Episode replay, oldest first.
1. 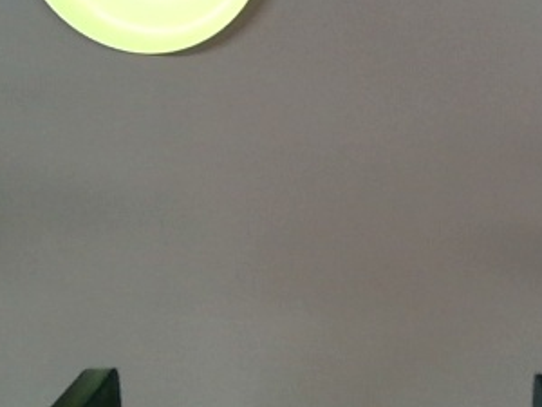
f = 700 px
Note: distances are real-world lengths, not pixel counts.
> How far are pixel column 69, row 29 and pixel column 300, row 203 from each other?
approx. 22.5 cm
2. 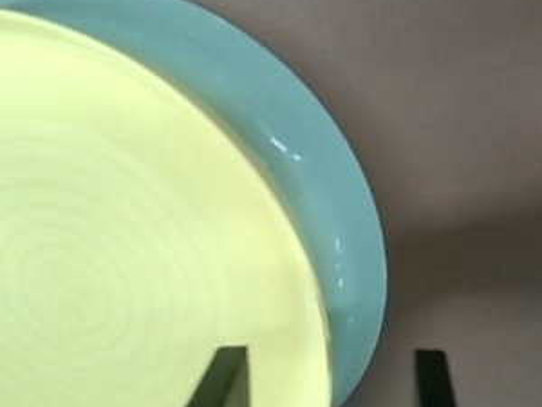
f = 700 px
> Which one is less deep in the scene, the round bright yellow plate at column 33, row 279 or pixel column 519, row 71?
pixel column 519, row 71
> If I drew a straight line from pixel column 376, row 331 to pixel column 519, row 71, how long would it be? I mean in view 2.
approx. 9.4 cm
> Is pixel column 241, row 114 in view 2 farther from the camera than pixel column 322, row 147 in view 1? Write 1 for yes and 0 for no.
0
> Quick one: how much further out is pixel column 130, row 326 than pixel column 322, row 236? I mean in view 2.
approx. 3.4 cm
